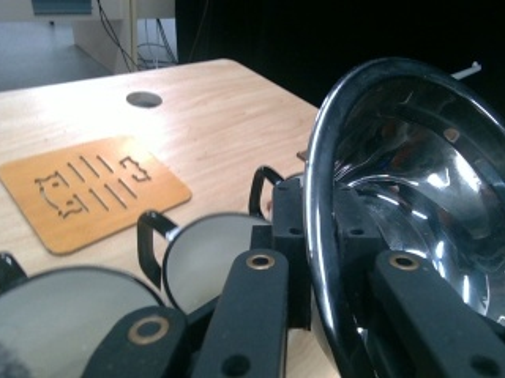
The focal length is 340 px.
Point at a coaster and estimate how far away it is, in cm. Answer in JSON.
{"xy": [82, 188], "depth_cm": 33.9}
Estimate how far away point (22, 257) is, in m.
0.271
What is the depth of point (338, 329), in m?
0.069
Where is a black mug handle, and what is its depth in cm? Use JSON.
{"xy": [152, 221], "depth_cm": 22.2}
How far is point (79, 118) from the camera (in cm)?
42.8
